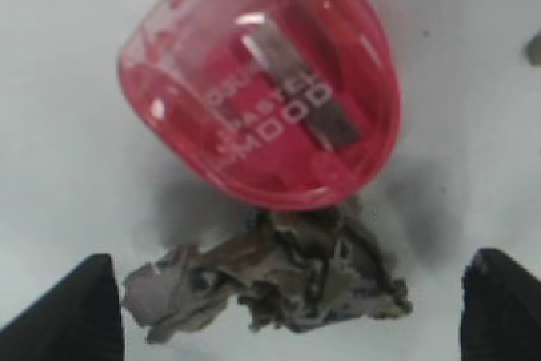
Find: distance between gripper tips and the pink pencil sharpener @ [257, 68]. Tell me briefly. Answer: The pink pencil sharpener @ [257, 68] is 4cm away.
